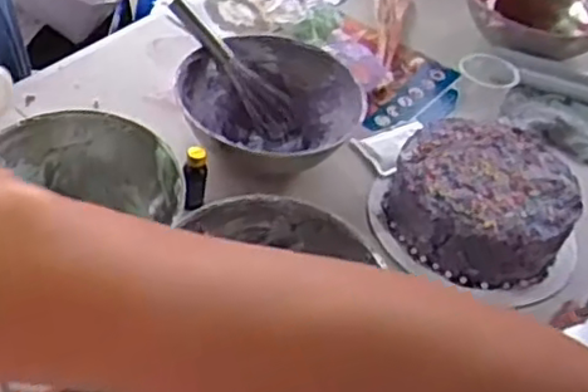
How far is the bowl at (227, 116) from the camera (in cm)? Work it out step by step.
Edge pixels: (178, 103), (365, 103)
Actual size ≈ 25.2 cm
Size in the image = 365 − 178 = 187 px
Focal length ≈ 770 px
Distance = focal length × actual size ÷ size in the image = 770 × 25.2 ÷ 187 = 103.8 cm
